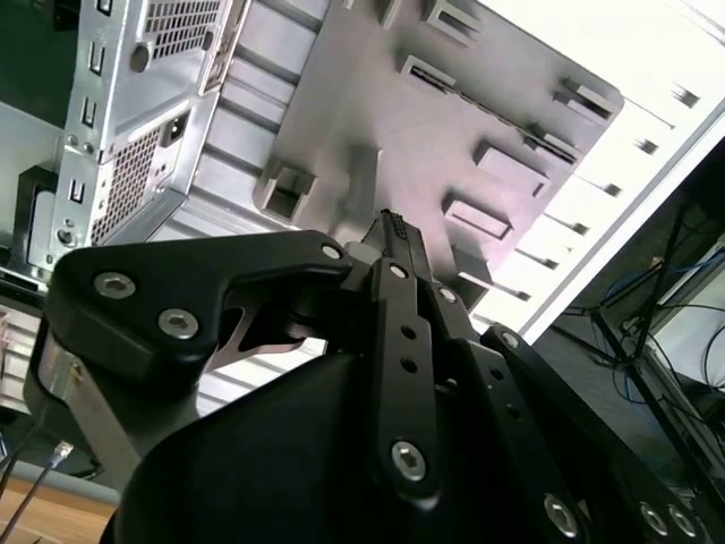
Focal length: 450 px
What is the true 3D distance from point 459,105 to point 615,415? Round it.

68 inches

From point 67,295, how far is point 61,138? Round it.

6 inches

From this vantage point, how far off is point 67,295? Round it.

3 inches

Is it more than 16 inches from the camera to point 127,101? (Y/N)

N

